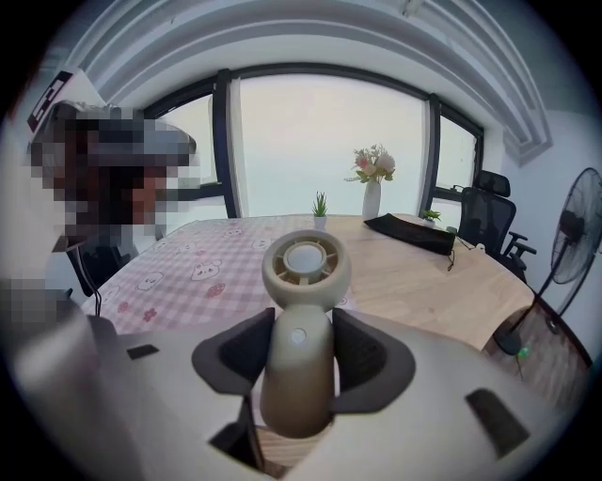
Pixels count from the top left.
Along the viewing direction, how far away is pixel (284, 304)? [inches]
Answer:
3.8 inches
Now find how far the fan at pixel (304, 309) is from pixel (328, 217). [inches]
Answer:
24.9 inches
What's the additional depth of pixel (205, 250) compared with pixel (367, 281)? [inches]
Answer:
5.1 inches
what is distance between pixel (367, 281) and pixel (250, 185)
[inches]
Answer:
41.7 inches
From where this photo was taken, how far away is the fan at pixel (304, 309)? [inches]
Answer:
3.5 inches
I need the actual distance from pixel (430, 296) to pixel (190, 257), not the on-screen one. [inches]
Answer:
24.8 inches
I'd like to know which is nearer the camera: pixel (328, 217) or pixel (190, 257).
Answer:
pixel (190, 257)
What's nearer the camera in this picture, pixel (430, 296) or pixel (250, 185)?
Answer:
pixel (430, 296)
